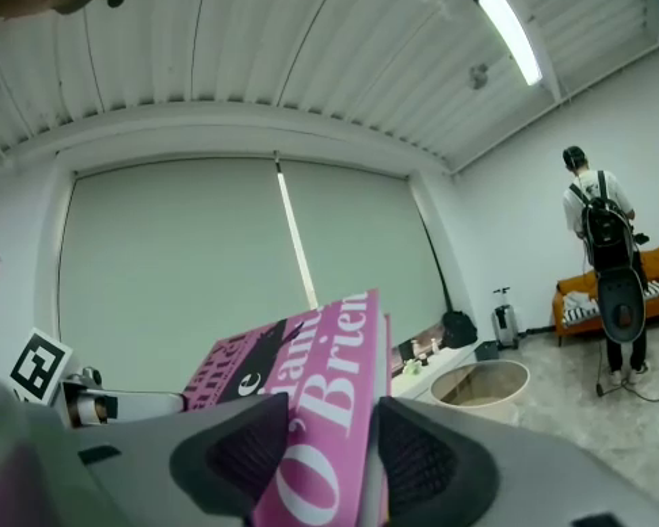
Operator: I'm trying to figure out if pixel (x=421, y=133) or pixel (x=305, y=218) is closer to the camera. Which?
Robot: Should be pixel (x=305, y=218).
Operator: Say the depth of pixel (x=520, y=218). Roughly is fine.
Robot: Around 2.2 m.
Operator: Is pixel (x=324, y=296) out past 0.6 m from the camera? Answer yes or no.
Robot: yes
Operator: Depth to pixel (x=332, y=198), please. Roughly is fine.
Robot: Roughly 1.9 m.
